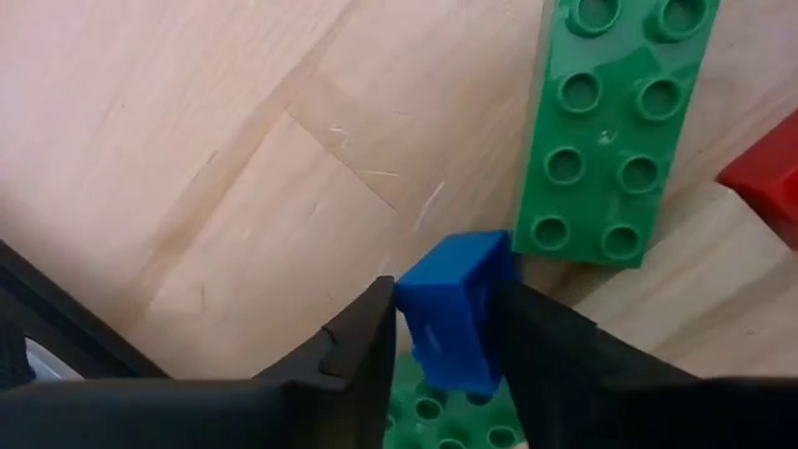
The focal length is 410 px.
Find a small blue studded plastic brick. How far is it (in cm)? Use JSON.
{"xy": [455, 313], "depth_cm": 9.4}
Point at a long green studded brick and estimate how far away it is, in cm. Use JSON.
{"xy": [614, 125], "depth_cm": 8.9}
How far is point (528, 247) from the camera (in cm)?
10.0
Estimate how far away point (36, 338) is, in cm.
14.5
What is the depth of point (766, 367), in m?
0.120
